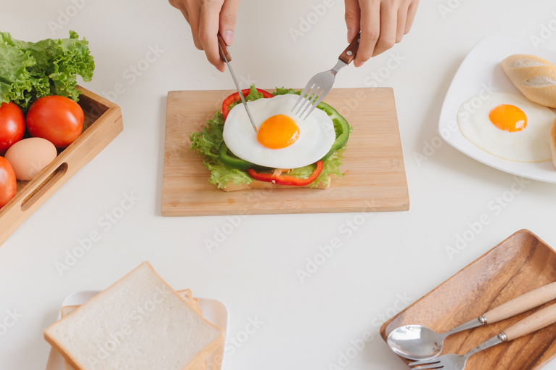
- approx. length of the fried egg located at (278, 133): 11.6 cm
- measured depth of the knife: 83.1 cm
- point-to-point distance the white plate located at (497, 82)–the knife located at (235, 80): 31.6 cm
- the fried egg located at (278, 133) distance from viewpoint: 83.1 cm
